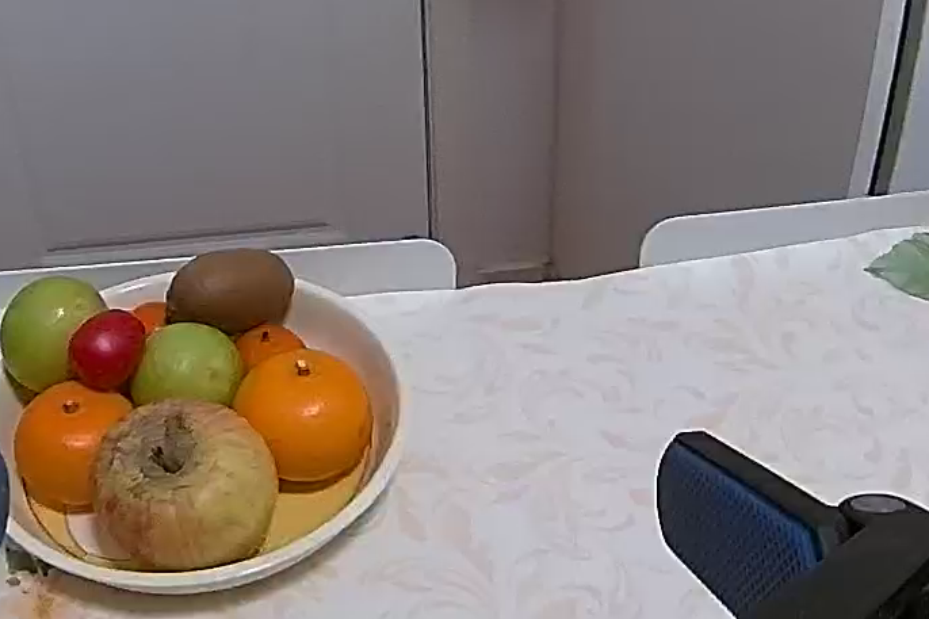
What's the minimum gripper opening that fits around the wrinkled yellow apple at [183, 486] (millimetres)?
Something like 70 mm.
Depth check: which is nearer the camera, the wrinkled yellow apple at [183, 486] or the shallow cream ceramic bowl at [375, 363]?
Looks like the wrinkled yellow apple.
